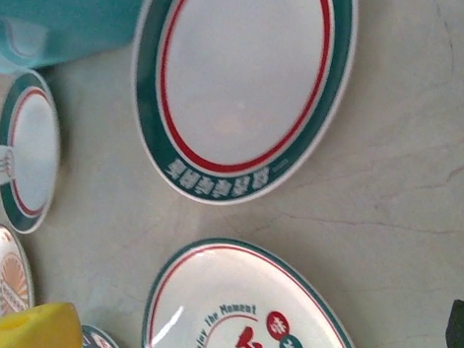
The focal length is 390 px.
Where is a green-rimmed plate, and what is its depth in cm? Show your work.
Position in the image: (28, 140)
Edges: (27, 72), (27, 232)
Size in the image = 232 - 72 = 160 px
Real size ≈ 17.6 cm
Distance = focal length × real size / size in the image = 390 × 17.6 / 160 = 42.9 cm
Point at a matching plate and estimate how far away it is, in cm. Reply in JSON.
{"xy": [5, 283], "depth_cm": 50.7}
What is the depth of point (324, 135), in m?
0.20
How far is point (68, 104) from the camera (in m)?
0.40
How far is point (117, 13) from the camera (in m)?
0.29
